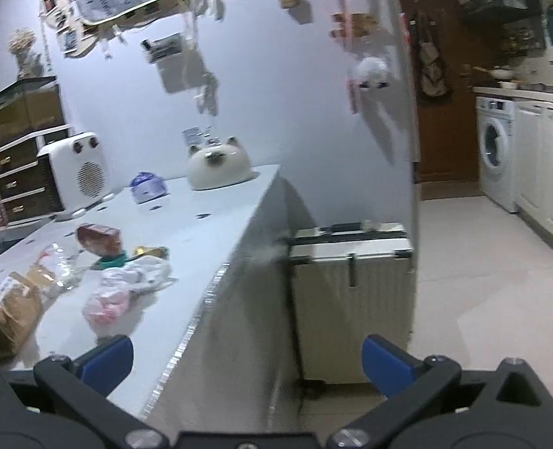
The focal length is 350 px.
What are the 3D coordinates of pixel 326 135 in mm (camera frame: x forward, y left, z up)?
(1040, -151, 267)

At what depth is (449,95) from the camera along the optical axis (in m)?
2.740

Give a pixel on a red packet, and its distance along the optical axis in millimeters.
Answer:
[99,238], 521 millimeters

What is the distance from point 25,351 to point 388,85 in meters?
1.008

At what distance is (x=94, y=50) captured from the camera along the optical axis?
1022 millimetres

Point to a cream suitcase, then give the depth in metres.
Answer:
(351, 295), 0.955 metres

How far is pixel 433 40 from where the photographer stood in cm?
259.4

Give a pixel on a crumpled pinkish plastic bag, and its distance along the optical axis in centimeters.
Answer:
[109,305], 35.9 centimeters

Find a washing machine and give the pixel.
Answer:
[497, 157]

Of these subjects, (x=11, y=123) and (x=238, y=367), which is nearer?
(x=238, y=367)

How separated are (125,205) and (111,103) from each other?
1.384 ft

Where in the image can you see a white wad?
(143, 275)

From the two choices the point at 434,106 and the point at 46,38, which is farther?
the point at 434,106

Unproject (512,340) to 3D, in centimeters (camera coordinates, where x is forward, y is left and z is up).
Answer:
(115.8, -97.9, -44.7)

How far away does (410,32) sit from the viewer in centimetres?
260.3

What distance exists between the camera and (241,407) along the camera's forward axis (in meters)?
0.479

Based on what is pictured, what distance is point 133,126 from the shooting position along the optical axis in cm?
111.5

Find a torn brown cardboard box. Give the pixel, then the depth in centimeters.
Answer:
(4, 314), 32.9 centimeters

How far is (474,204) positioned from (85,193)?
8.793 ft

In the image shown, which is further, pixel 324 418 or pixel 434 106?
pixel 434 106

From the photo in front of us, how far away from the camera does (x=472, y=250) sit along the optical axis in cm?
188.2

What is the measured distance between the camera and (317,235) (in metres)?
1.057

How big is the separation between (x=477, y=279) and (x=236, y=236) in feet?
5.025
